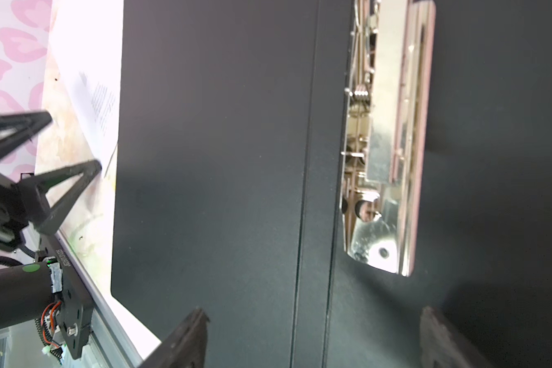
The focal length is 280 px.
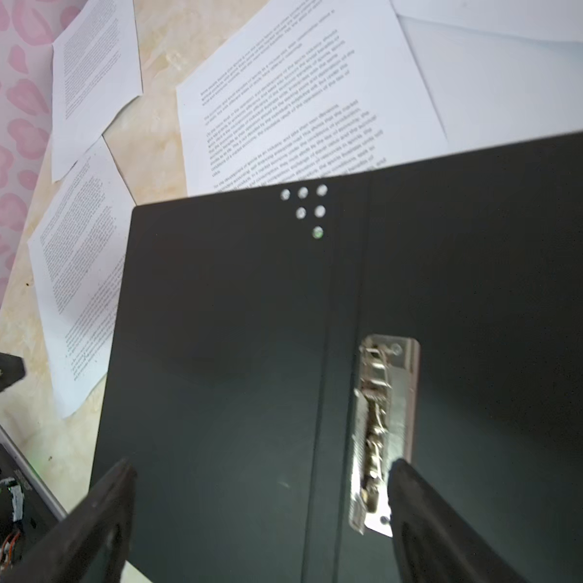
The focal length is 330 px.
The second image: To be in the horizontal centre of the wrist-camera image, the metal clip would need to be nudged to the left.
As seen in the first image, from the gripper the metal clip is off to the right.
